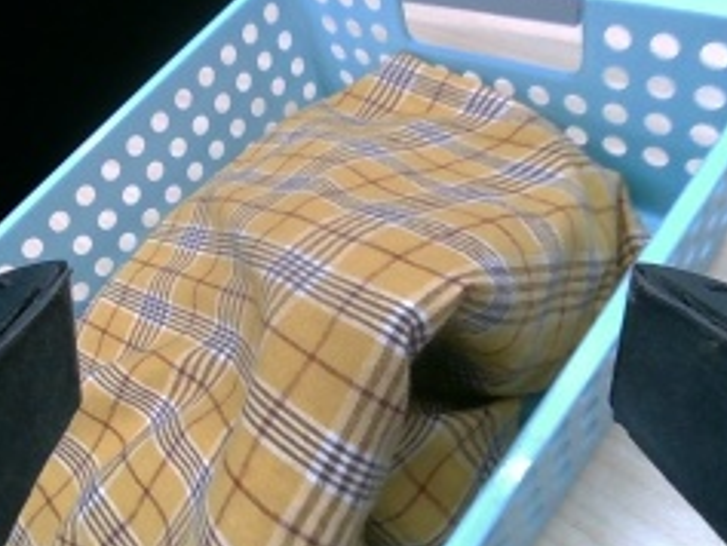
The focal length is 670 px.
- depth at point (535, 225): 180mm
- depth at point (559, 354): 192mm
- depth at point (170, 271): 238mm
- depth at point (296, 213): 188mm
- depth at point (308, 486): 136mm
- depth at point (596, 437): 213mm
